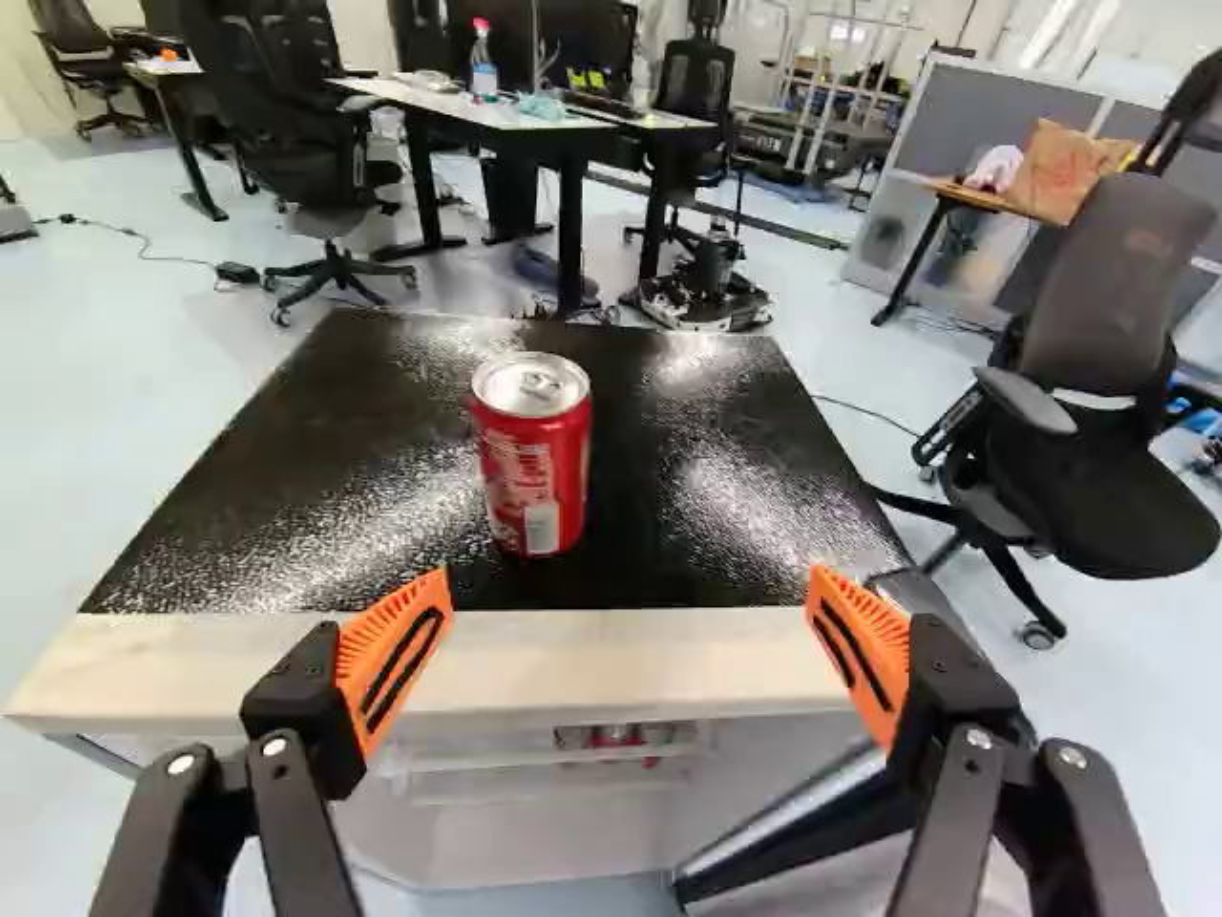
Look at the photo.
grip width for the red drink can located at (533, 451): 56 mm.
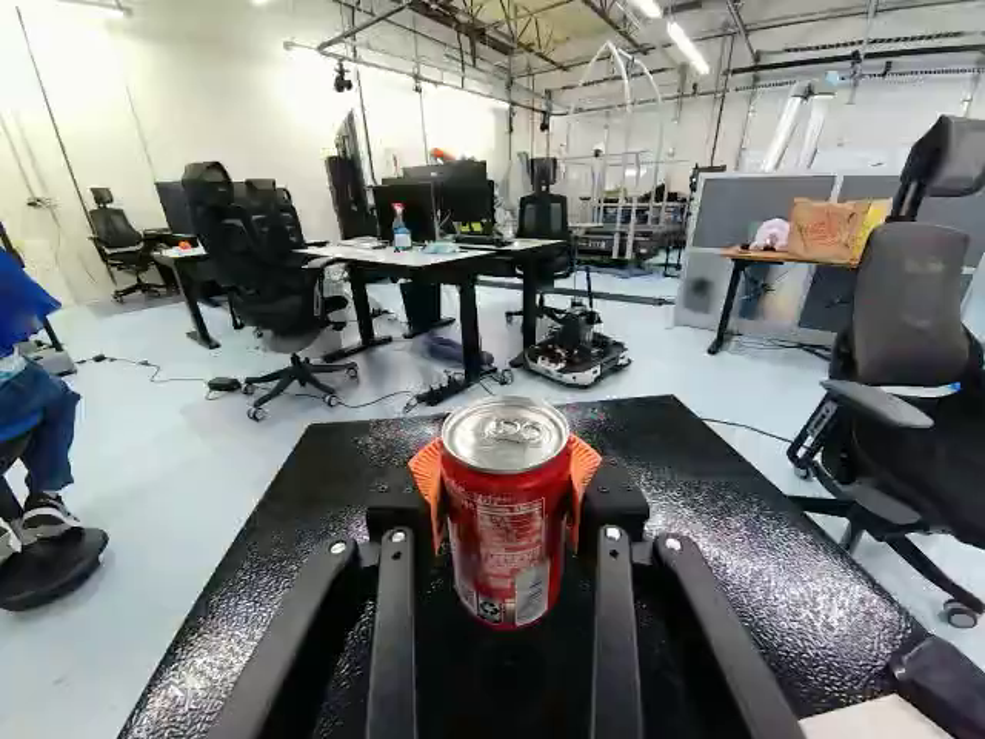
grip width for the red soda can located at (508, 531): 50 mm.
